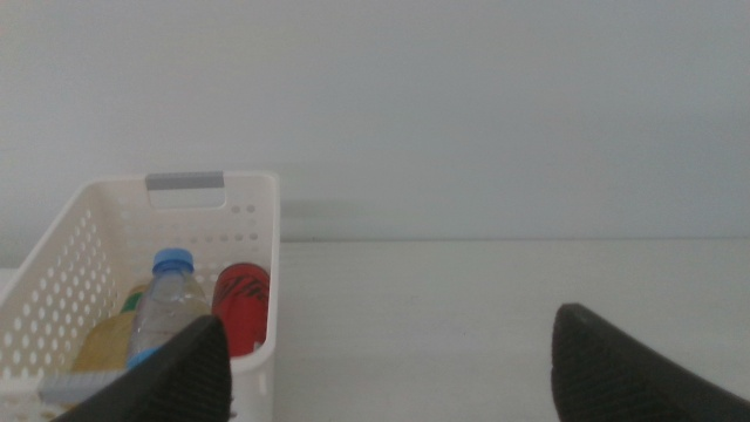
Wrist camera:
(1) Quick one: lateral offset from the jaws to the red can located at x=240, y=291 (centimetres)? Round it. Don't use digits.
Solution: Left thirteen centimetres.
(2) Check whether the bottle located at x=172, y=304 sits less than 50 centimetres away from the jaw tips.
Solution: Yes.
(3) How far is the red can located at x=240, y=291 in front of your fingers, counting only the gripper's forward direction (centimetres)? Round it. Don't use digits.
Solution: Thirty-three centimetres.
